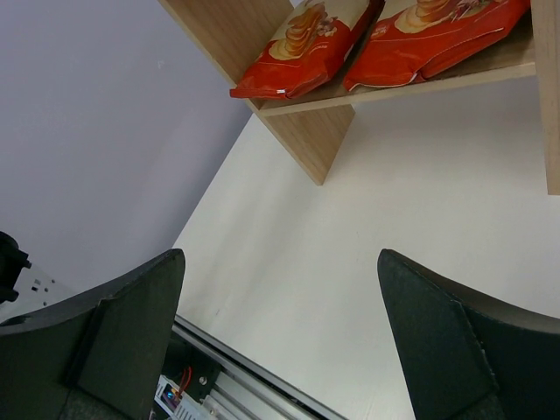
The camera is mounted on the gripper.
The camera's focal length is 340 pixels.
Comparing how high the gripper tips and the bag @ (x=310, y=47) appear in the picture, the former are lower.
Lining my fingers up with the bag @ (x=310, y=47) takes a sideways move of 3.7 centimetres to the right.
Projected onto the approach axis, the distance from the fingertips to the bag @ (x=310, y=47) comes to 36.3 centimetres.
